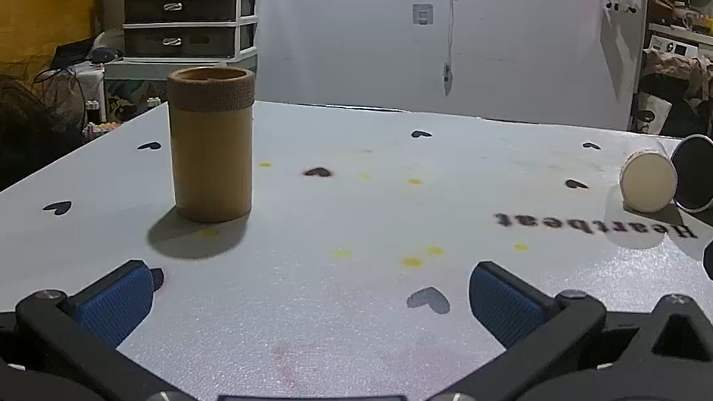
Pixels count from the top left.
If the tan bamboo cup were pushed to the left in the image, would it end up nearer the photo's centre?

no

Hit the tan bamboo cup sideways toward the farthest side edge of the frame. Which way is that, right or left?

right

